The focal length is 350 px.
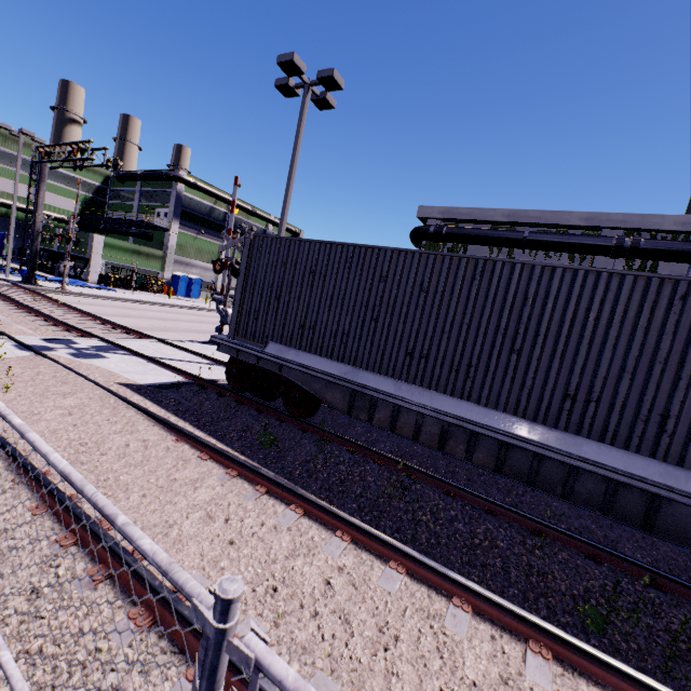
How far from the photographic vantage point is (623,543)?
5641 mm

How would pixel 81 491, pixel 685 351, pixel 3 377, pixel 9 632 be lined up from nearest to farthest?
pixel 81 491
pixel 9 632
pixel 685 351
pixel 3 377

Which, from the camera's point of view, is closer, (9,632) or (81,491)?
(81,491)

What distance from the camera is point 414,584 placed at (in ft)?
12.5

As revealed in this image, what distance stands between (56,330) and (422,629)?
14.9 meters

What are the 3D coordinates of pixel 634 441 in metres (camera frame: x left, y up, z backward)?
(-3.89, -1.29, -4.66)

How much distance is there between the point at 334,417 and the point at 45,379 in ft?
20.8

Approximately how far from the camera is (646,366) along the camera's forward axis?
463 centimetres

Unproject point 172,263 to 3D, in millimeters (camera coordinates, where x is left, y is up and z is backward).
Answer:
(21849, 10278, -43562)

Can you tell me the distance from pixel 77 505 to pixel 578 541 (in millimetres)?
6575

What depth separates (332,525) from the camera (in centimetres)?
444

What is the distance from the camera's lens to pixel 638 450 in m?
4.64

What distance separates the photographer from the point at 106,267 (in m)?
37.8

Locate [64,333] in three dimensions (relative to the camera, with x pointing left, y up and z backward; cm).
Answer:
(1018, 45, -1250)

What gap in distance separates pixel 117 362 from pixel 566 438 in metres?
10.8

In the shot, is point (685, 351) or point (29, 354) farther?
point (29, 354)

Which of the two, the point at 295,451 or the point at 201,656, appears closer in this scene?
the point at 201,656

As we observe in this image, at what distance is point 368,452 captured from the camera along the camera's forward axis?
6.85m

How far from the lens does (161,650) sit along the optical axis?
260 centimetres

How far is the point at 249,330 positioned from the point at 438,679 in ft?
23.1

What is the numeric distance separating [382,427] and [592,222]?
64.0ft

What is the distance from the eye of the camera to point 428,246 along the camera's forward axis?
2375 cm

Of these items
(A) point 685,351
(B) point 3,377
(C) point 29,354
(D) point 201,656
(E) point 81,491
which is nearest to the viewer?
(D) point 201,656
